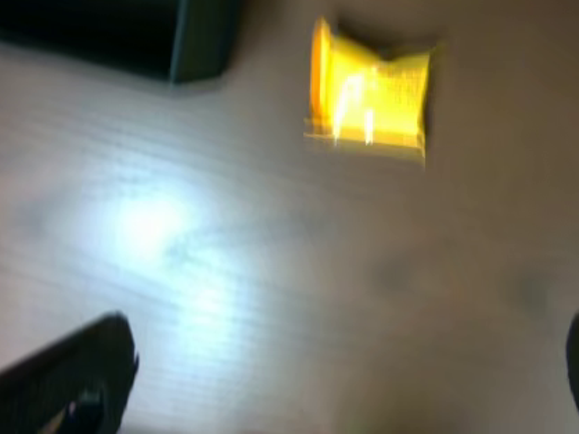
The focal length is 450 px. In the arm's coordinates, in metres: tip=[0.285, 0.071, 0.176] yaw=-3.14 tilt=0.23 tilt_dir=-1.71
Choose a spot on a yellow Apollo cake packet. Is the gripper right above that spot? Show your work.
Yellow Apollo cake packet: at (367, 88)
Going straight down, the gripper lands at: (334, 178)
Gap right in the image ≈ 0.016 m
Gap up in the image ≈ 0.055 m
Image right, in the arm's axes = (cos(yaw), sin(yaw)) = (cos(-3.14), sin(-3.14)) = (-1.000, -0.002)
Image up, in the arm's axes = (-sin(yaw), cos(yaw)) = (0.002, -1.000)
Move = gap right × image right + gap up × image up = 0.016 × (-1.000, -0.002) + 0.055 × (0.002, -1.000) = (-0.016, -0.055) m
Goal = tip + move = (0.285, 0.071) + (-0.016, -0.055) = (0.269, 0.016) m
Length of the move = √((-0.016)² + (-0.055)²) = 0.057 m
Lined up (within 0.02 m)? 0.057 ≥ 0.02, so no
